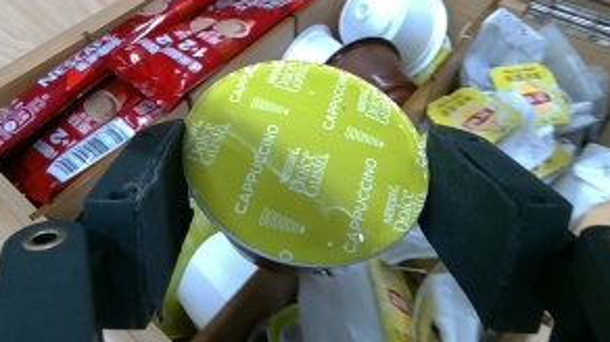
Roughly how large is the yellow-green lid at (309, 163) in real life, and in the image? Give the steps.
True size ≈ 4.5 cm
Edges: (184, 163), (425, 163)
Apparent size = 425 − 184 = 241 px
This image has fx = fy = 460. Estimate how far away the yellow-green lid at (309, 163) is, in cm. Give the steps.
Depth = focal length × true size ÷ apparent size = 460 × 4.5 ÷ 241 = 8.6 cm
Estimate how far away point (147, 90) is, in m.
0.18
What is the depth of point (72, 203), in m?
0.15
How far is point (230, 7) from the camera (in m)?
0.23
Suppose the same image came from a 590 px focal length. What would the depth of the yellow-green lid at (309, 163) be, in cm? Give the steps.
Depth = focal length × true size ÷ apparent size = 590 × 4.5 ÷ 241 = 11.0 cm
